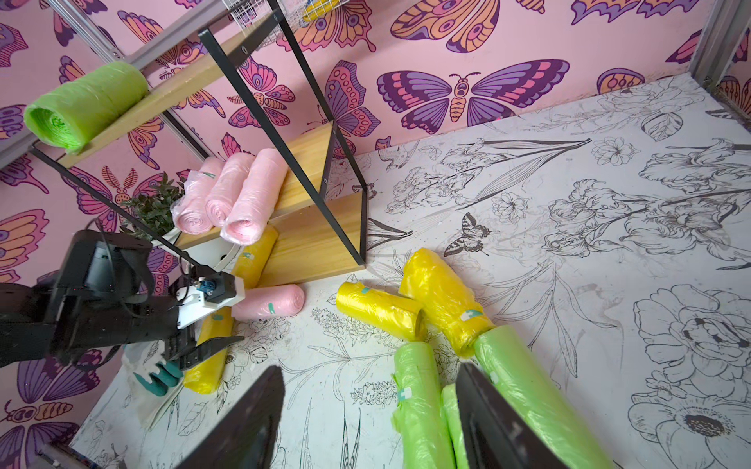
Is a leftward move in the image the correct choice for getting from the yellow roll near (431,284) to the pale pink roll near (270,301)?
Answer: yes
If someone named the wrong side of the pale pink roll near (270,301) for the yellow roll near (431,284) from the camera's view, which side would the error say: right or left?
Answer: left
